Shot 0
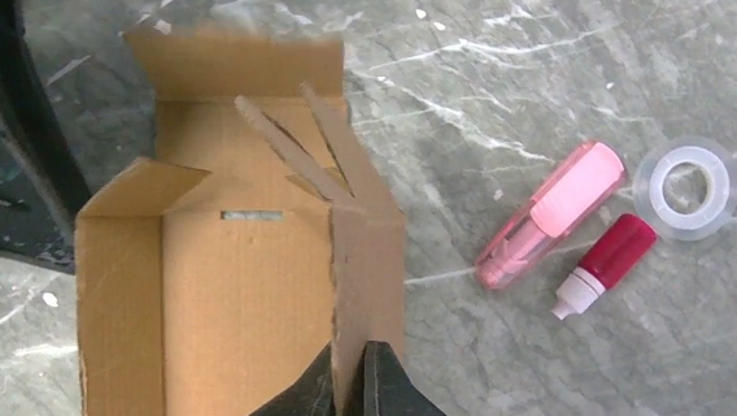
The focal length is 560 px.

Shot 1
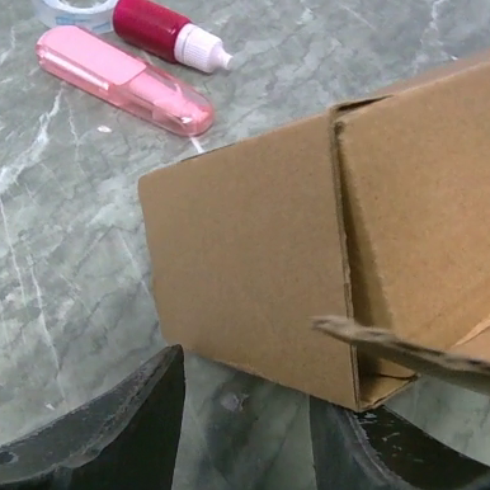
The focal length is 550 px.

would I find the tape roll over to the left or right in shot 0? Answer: Right
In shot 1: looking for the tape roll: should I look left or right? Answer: Left
